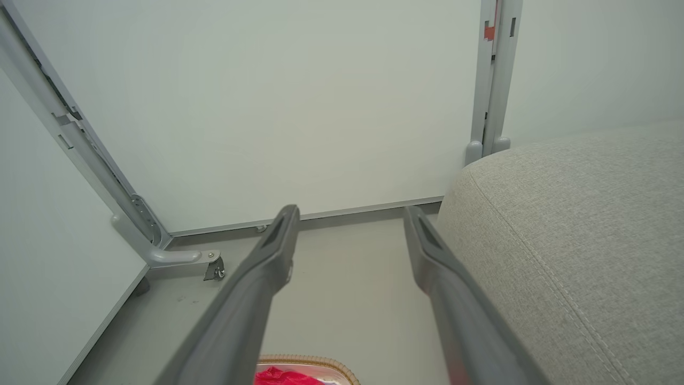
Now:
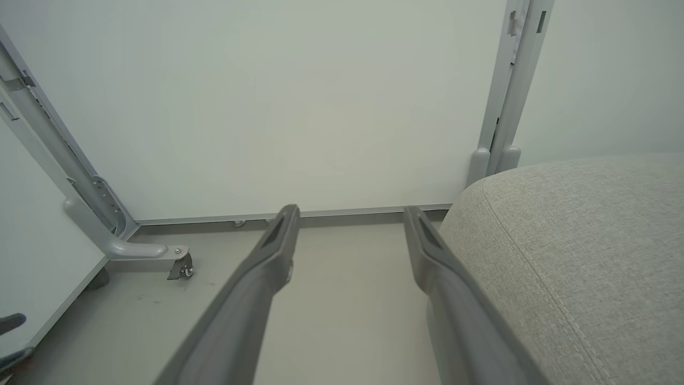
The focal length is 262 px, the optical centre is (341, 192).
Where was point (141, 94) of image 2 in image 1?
[174, 119]
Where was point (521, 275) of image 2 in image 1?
[499, 229]
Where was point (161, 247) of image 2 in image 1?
[196, 252]
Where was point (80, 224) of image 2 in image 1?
[125, 236]
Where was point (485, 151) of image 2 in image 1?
[478, 143]
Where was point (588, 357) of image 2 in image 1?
[548, 278]
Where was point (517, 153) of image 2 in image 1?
[507, 143]
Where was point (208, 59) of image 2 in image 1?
[230, 84]
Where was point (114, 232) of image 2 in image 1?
[152, 242]
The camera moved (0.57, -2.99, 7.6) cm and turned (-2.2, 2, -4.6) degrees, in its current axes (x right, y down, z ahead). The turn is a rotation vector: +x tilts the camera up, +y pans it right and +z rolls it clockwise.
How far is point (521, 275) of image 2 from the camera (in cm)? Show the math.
In image 1: (499, 229)
Lens distortion: small
Corrected for the turn = (499, 229) rotated by (2.2, -2, 4.6) degrees = (483, 230)
Disparity in y = 230 - 275 = -45 px
Pixels from centre = 230 - 192 = 38 px
Depth = (focal length × move down - pixels from centre × move ahead) / disparity = (262 × (-2.99) - 38 × 7.6) / (-45) = (-783.38 - 288.8) / (-45) = -1072.18 / (-45) = 23.8 cm
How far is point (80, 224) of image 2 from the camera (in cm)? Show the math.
In image 1: (125, 236)
Lens distortion: too large to triangulate
Depth ≈ 58.4 cm
